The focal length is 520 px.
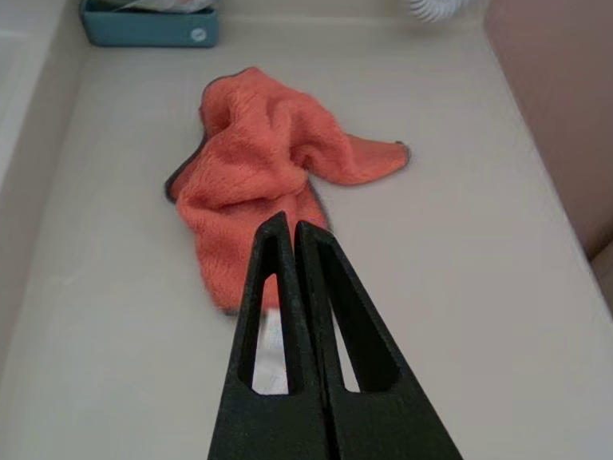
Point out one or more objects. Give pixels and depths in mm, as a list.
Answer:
- blue tray (148,26): 413 mm
- towel (257,182): 305 mm

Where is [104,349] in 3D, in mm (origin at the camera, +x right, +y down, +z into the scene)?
(-117, 69, 286)

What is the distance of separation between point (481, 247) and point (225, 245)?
0.17 metres

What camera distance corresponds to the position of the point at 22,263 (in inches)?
11.83

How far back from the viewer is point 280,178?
0.31 m

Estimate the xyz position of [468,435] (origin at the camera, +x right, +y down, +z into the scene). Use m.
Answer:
(0.085, 0.110, 0.277)

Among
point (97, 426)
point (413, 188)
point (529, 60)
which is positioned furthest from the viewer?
point (529, 60)

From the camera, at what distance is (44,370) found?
0.28 meters

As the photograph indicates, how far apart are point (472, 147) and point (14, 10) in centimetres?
35.3

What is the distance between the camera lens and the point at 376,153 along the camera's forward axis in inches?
14.20

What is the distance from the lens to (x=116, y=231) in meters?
0.33

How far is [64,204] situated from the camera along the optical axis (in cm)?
33.7

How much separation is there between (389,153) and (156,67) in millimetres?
204

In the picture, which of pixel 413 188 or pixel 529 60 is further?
pixel 529 60

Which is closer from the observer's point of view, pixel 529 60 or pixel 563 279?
pixel 563 279

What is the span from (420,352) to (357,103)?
20.2cm

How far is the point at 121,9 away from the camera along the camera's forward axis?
408mm

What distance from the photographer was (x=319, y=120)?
341 millimetres
